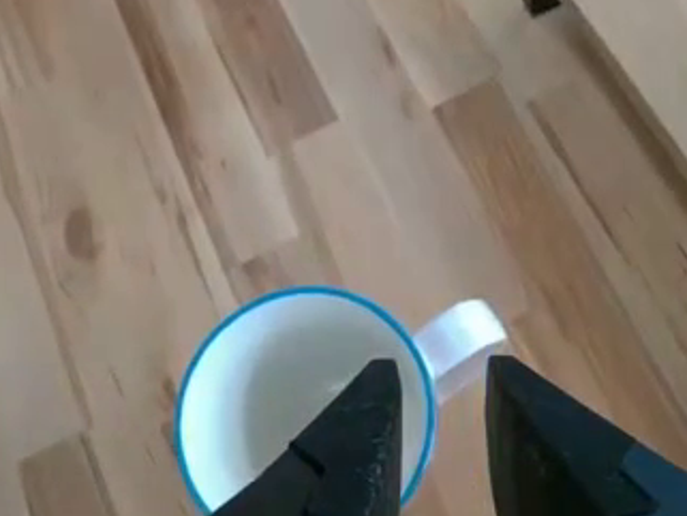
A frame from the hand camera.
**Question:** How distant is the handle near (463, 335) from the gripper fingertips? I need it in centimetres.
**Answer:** 12.3 cm.

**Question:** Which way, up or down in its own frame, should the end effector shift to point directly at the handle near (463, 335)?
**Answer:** Down.

